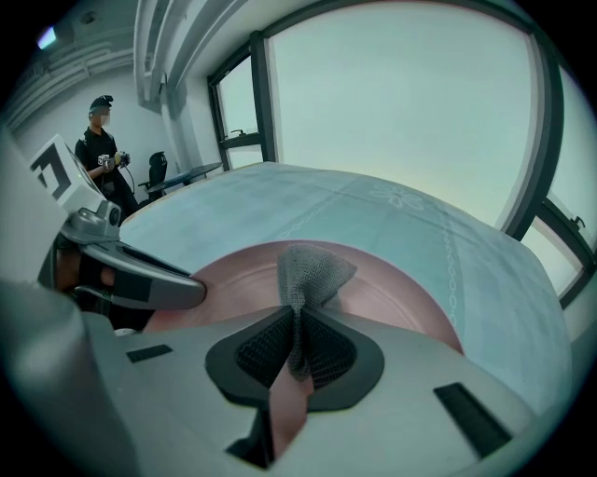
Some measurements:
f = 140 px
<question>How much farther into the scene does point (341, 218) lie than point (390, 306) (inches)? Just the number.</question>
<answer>5.4</answer>
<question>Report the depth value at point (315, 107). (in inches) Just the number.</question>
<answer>26.3</answer>
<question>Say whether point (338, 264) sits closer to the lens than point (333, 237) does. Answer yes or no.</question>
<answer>Yes</answer>
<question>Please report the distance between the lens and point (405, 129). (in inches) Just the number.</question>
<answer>18.1</answer>
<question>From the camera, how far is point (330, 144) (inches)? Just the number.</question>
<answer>29.8</answer>
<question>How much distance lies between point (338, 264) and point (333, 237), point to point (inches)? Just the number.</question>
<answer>3.7</answer>
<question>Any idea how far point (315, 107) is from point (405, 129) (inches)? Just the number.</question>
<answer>20.6</answer>
